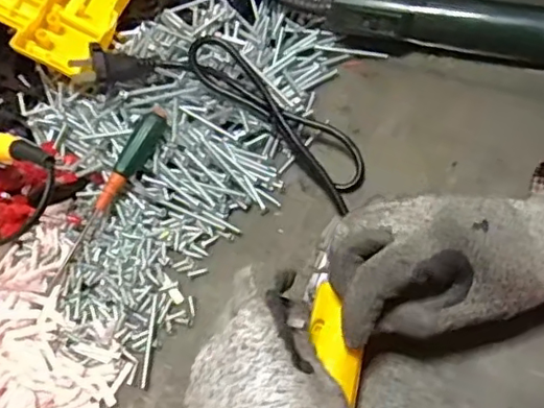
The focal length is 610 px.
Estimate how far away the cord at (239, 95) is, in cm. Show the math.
Edge pixels: (97, 49), (359, 187)
True size ≈ 20.5 cm
Size in the image = √((359 − 97)² + (187 − 49)²) = 296 px
Distance from the camera = focal length × true size ÷ size in the image = 610 × 20.5 ÷ 296 = 42.2 cm
